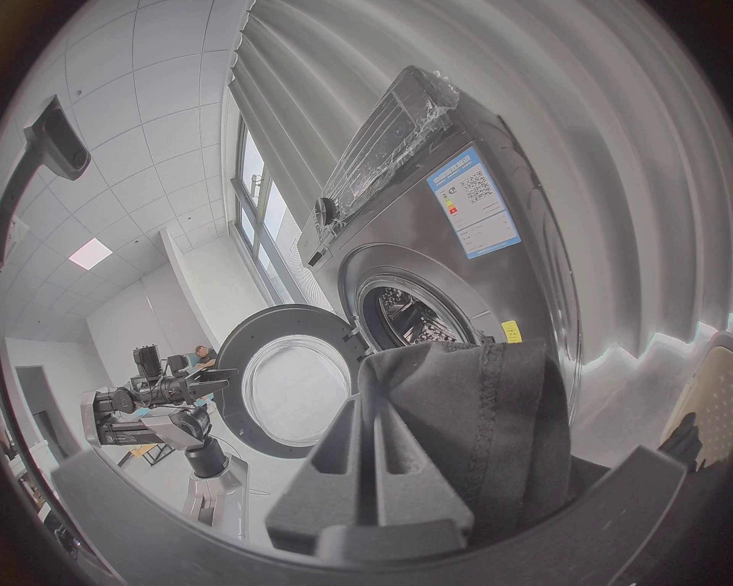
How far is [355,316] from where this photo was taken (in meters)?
0.583

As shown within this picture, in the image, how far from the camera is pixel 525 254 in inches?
6.74

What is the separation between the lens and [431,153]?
0.187 metres

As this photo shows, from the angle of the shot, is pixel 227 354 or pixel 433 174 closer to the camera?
pixel 433 174

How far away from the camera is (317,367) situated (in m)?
0.510

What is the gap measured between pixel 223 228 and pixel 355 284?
168.44 inches

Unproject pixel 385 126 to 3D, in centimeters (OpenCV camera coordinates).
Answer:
(2.3, -20.9, 20.4)

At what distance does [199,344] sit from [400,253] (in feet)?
13.713

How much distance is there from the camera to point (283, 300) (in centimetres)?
374.0

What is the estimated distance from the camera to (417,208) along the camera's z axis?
24.2 cm

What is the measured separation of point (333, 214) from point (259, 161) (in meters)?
2.233

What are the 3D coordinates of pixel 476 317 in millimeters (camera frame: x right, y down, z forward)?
(159, 37, 265)

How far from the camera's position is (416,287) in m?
0.331

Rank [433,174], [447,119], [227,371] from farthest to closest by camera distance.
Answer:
[227,371] > [433,174] > [447,119]

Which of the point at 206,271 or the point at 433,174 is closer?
the point at 433,174

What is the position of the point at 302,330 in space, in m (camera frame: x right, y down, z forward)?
(-0.173, 0.105, 0.519)

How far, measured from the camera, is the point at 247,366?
44.3 centimetres

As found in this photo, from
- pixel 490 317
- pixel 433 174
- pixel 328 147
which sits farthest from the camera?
pixel 328 147

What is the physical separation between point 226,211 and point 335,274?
380.5 centimetres

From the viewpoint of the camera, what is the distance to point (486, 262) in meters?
0.209

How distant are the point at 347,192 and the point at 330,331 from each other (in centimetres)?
37.5

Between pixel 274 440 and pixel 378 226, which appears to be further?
pixel 274 440

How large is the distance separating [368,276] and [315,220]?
0.192 m
